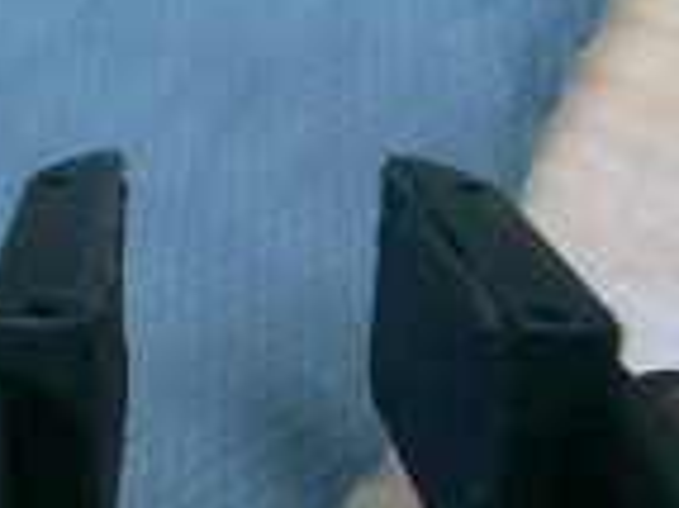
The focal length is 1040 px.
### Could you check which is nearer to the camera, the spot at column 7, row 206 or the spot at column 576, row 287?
The spot at column 576, row 287 sits closer.

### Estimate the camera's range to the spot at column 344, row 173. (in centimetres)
It's 15.0 cm away.

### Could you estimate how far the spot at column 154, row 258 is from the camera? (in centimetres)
Maybe 14.6 cm.

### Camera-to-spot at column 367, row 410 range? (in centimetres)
It's about 13.3 cm away.

